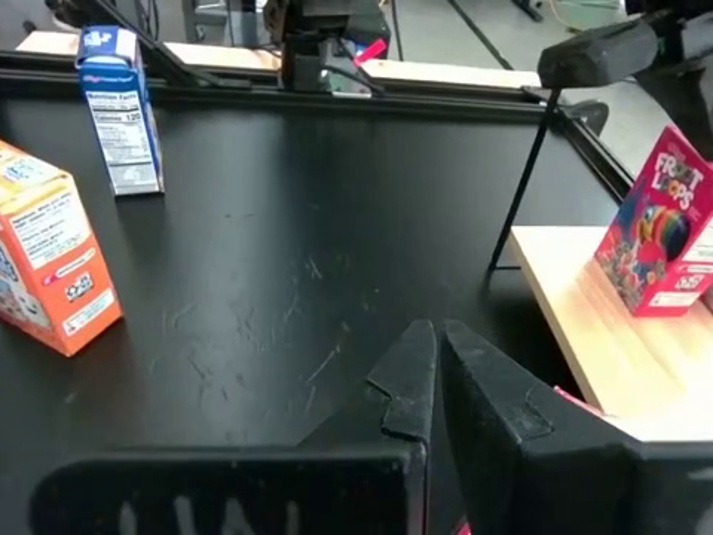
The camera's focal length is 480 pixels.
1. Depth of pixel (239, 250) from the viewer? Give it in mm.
About 419 millimeters.
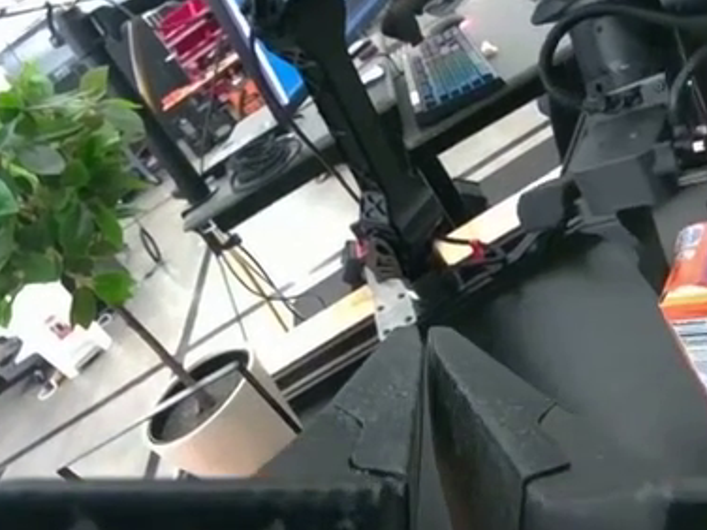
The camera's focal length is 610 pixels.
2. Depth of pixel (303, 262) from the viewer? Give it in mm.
About 3082 millimeters.
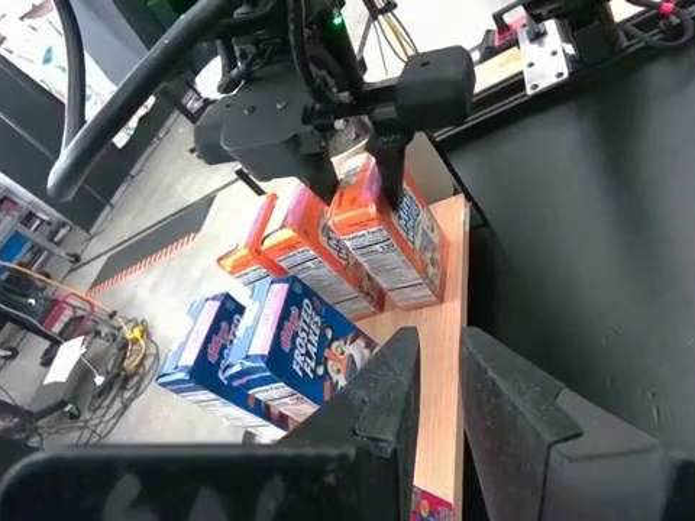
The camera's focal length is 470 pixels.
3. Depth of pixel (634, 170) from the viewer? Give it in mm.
About 400 millimeters.
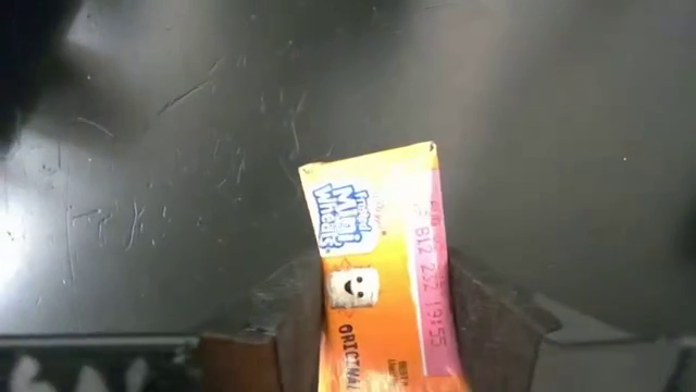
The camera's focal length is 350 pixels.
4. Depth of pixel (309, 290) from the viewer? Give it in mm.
About 78 millimeters.
